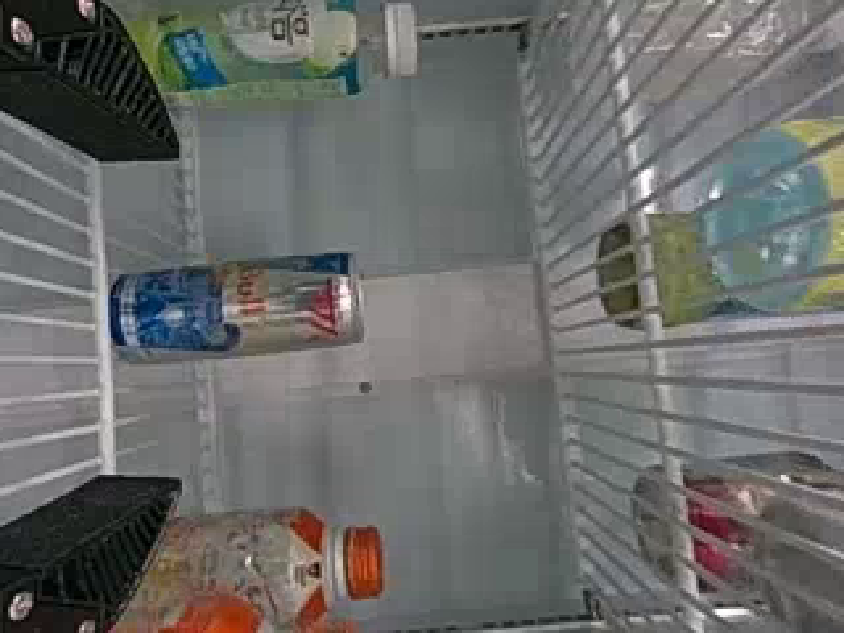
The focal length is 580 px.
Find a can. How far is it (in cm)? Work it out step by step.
Position in the image: (262, 307)
Edge pixels: (113, 319), (360, 298)
Size in pixels = √((360 - 113)² + (319 - 298)²) = 248 px
Real size ≈ 13.1 cm
Depth = focal length · real size / size in pixels = 580 · 13.1 / 248 = 30.6 cm
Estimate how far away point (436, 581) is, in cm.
45.2
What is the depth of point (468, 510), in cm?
45.8
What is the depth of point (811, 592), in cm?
19.4
